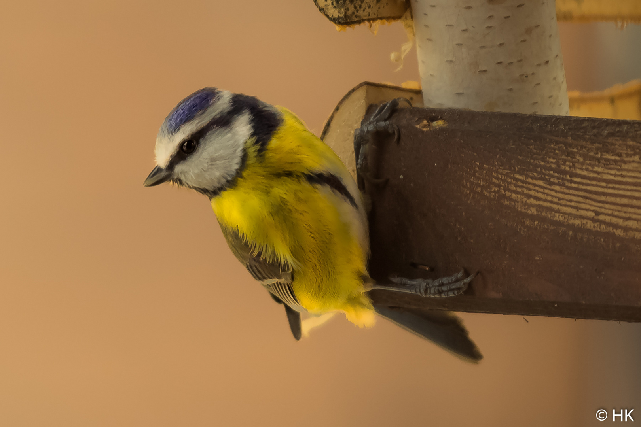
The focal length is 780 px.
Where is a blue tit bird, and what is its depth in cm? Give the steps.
Location: (290, 213)
Opposite edges: (175, 108), (477, 359)
Apparent size = sqrt((477 - 175)^2 + (359 - 108)^2) = 393 px
Physical size: about 10.0 cm
Depth = focal length * physical size / apparent size = 780 * 10.0 / 393 = 19.8 cm
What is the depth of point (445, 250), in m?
0.18
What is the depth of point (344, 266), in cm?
19.4
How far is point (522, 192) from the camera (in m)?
0.17
